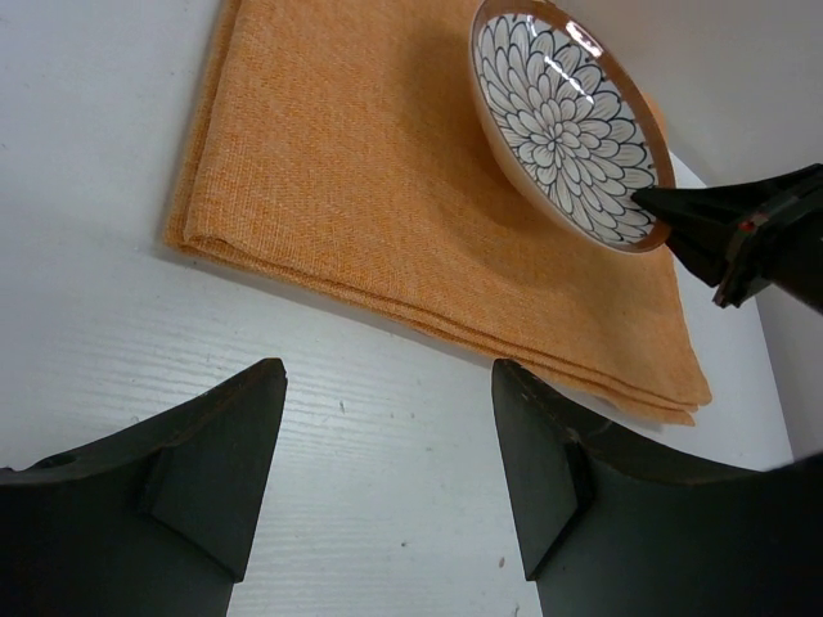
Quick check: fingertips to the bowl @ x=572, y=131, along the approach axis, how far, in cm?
28.0 cm ahead.
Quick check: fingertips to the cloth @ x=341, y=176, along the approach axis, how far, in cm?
14.1 cm ahead.
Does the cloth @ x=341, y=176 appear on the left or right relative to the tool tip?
For the cloth @ x=341, y=176, it's left.
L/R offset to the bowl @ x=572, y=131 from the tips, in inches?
From here, 5.2 in right.
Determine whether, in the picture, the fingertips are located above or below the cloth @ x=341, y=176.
In the picture, the fingertips are below the cloth @ x=341, y=176.
